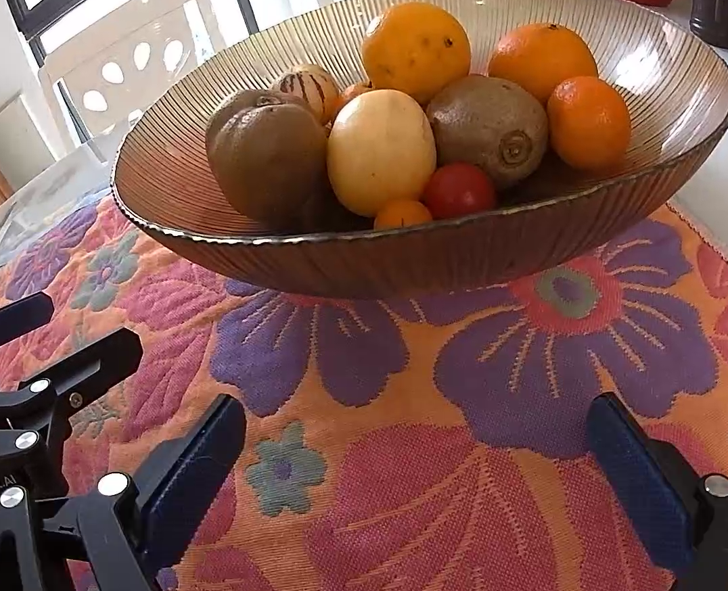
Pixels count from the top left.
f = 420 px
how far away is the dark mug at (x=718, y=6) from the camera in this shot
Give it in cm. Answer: 23.4 cm.
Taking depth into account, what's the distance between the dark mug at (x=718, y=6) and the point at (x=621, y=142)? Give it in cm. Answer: It comes to 36.9 cm.
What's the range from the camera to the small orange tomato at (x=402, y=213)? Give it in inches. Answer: Roughly 6.0 in.
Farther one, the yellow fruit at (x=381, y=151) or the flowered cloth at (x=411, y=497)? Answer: The yellow fruit, by depth.
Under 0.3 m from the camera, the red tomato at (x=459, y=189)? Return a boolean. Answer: true
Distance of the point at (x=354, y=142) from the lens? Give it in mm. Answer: 153 mm, roughly.
